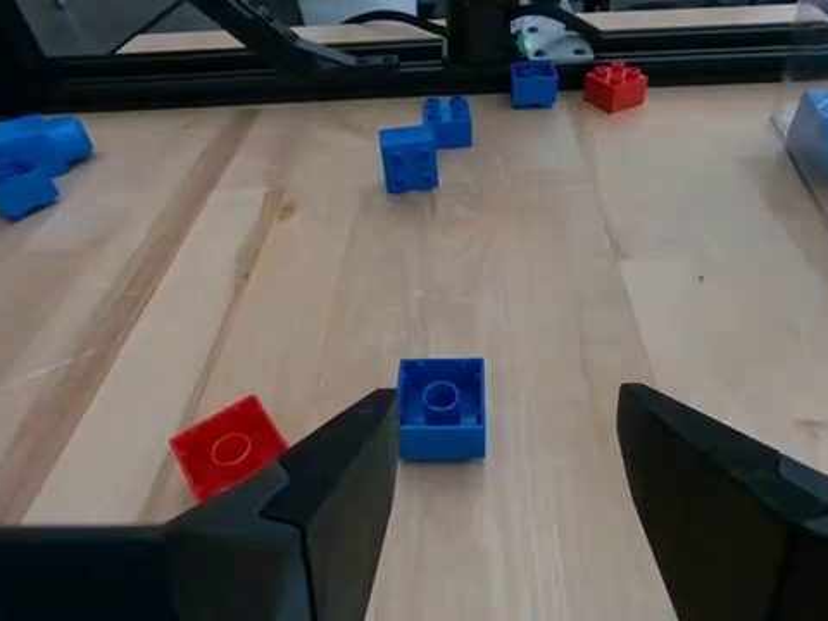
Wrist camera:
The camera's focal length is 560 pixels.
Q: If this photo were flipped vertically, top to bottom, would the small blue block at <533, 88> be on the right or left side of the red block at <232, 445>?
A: right
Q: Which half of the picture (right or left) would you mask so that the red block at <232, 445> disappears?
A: left
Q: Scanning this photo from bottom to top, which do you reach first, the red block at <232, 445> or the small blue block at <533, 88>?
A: the red block
